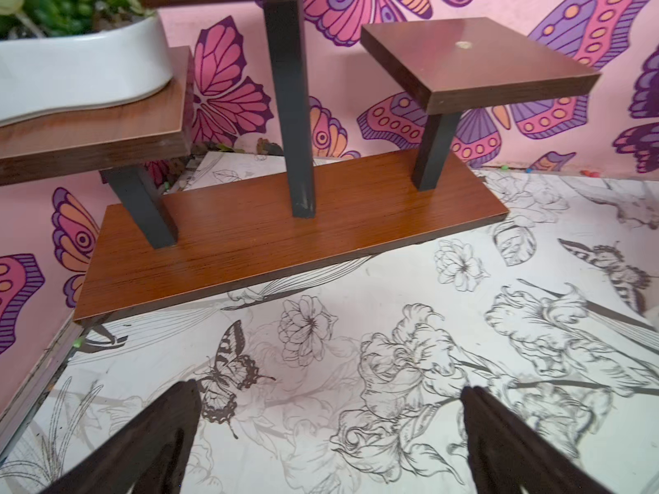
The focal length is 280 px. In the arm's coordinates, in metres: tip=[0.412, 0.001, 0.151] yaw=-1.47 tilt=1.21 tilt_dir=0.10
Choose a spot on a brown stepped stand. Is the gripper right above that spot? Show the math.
Brown stepped stand: at (195, 244)
Where the gripper would land: (331, 458)
Error right in the image ≈ -0.146 m
Error up in the image ≈ 0.175 m
Image right, in the arm's axes = (cos(yaw), sin(yaw)) = (cos(-1.47), sin(-1.47)) = (0.101, -0.995)
Image up, in the arm's axes = (-sin(yaw), cos(yaw)) = (0.995, 0.101)
Move = error right × image right + error up × image up = -0.146 × (0.101, -0.995) + 0.175 × (0.995, 0.101) = (0.159, 0.163) m
New position = tip + move = (0.412, 0.001) + (0.159, 0.163) = (0.571, 0.164) m
Distance to move = √(0.159² + 0.163²) = 0.228 m
Lined up (within 0.02 m)? 0.228 ≥ 0.02, so no
